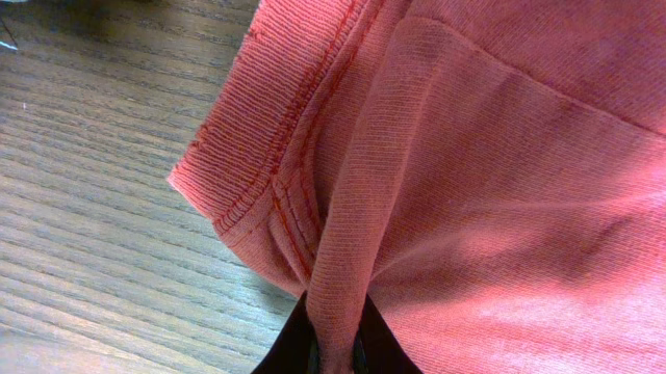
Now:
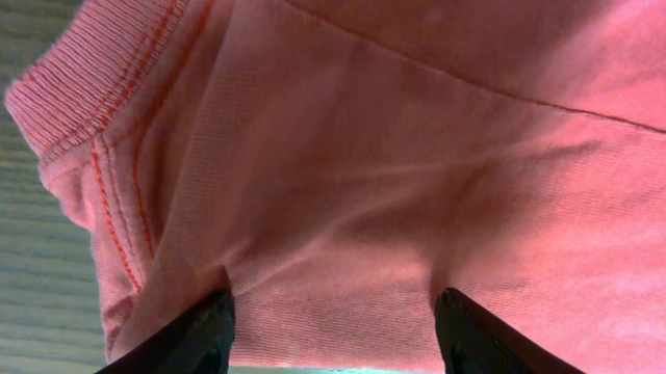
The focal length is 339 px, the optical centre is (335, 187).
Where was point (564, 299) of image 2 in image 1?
out of view
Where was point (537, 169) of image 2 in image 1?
out of view
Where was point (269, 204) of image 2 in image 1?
[399, 228]
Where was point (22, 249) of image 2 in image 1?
[154, 233]
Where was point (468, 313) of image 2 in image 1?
on the gripper
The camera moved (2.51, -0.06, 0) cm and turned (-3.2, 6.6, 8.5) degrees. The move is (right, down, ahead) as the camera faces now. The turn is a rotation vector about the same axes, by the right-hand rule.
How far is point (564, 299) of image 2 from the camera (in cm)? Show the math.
Match in image 1: out of view, so can't triangulate
Depth ≈ 10.4 cm
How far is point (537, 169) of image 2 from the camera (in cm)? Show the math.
Match in image 1: out of view, so can't triangulate
Depth ≈ 8.9 cm
